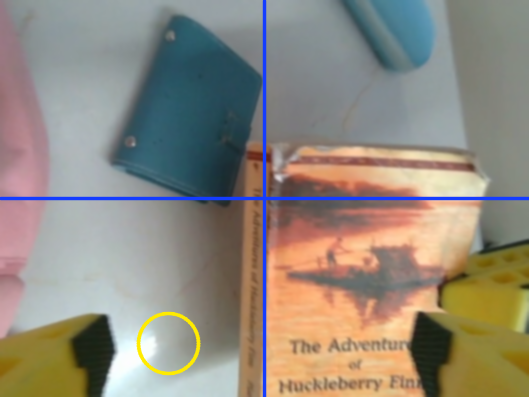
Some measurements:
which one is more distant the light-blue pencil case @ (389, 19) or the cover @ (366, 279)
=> light-blue pencil case
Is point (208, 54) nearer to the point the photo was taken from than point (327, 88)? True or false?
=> true
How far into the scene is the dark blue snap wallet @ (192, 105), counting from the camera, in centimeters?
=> 22.7
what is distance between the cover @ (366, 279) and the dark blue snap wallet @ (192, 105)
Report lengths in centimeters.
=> 14.6
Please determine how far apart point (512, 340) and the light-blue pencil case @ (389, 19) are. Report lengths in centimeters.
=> 34.7
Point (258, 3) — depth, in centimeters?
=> 28.6
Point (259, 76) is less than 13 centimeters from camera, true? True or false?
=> false
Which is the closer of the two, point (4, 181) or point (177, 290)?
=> point (4, 181)
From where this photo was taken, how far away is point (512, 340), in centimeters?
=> 7.4
